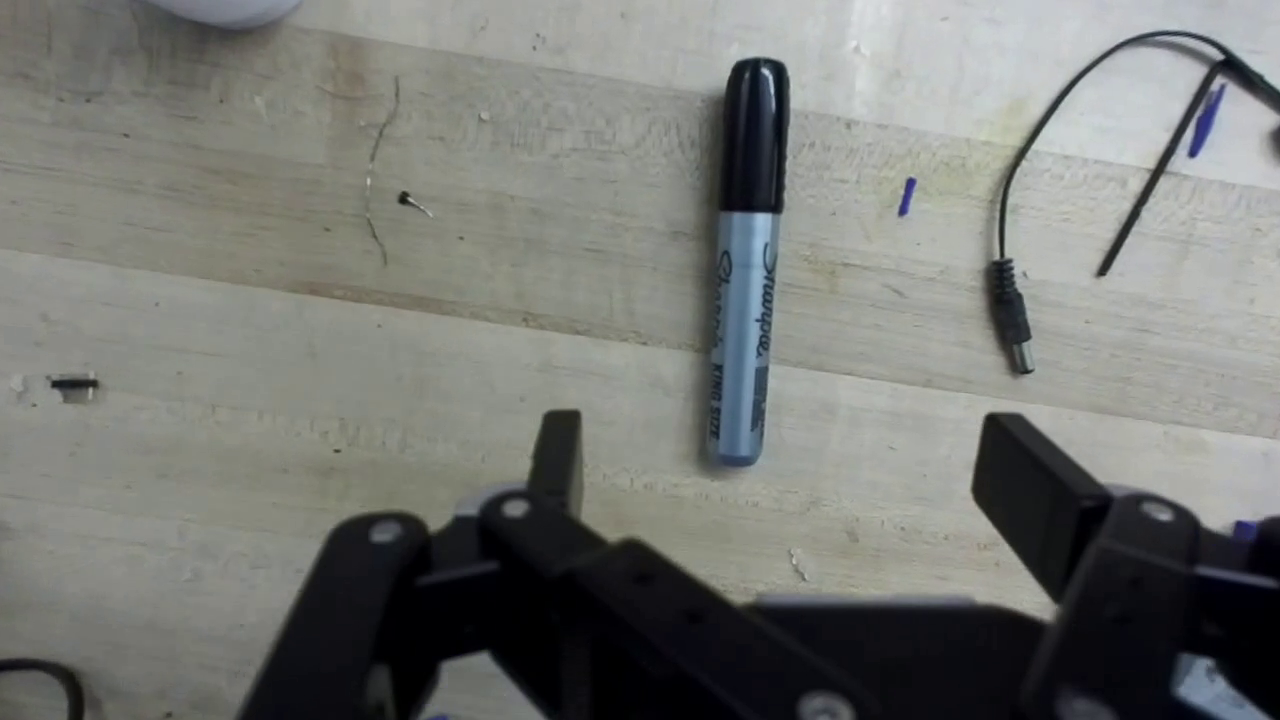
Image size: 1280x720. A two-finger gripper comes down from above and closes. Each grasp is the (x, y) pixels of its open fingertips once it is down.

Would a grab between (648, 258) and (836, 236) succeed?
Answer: Yes

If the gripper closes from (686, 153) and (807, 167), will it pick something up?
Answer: Yes

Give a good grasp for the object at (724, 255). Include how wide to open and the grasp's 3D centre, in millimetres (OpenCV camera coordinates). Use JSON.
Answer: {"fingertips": [[682, 268], [796, 273]], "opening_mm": 41, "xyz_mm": [35, -33, 264]}

